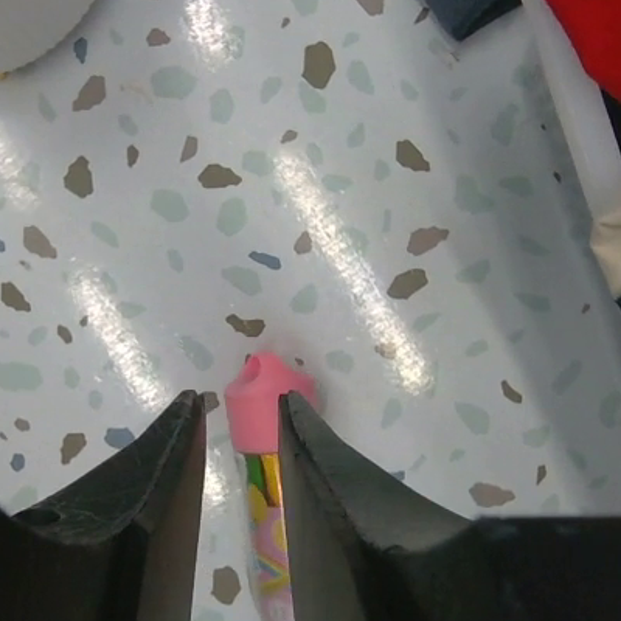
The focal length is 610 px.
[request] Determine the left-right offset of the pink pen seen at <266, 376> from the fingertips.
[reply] right: 1.0 cm
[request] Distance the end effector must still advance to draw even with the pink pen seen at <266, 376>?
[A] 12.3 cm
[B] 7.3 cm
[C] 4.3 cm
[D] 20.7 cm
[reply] B
